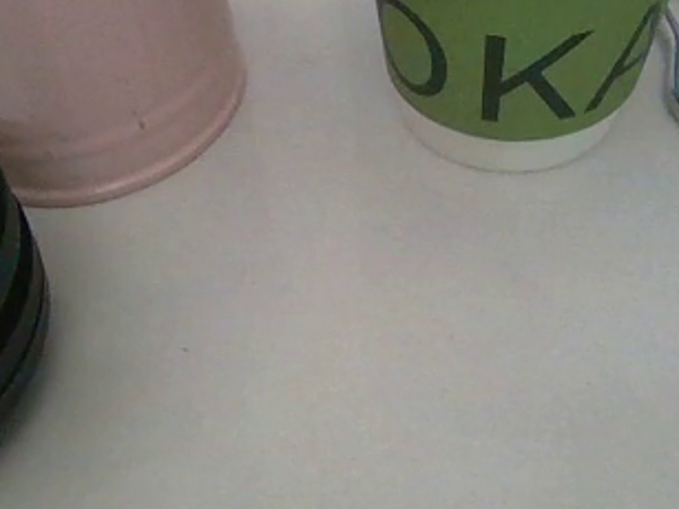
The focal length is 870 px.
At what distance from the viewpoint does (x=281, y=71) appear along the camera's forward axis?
25.6cm

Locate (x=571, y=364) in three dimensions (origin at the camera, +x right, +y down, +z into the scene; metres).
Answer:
(0.050, 0.023, 0.189)

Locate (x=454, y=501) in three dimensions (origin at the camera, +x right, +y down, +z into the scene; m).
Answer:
(0.022, 0.048, 0.172)

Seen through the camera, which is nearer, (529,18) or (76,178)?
(529,18)

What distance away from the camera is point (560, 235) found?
0.21m

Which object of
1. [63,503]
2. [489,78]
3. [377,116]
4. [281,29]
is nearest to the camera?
[63,503]

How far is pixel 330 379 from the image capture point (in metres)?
0.19

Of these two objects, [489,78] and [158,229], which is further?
[158,229]

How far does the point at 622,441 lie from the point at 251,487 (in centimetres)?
7.5

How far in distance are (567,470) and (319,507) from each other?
0.162ft

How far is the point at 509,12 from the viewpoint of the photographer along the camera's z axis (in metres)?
0.18

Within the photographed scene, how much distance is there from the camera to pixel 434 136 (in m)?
0.23

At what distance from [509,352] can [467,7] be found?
0.07 metres

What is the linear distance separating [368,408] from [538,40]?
0.283ft

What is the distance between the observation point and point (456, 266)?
0.21 meters

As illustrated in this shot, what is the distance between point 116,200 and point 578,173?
0.12 meters

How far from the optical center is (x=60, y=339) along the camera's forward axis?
0.20 metres

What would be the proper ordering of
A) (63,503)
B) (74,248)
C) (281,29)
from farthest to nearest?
1. (281,29)
2. (74,248)
3. (63,503)

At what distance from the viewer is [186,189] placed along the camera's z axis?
0.753 ft

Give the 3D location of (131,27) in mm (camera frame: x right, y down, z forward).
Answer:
(-48, -52, 197)

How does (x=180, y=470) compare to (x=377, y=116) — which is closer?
(x=180, y=470)

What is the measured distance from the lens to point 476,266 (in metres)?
0.21

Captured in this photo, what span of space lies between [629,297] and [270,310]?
3.20 inches
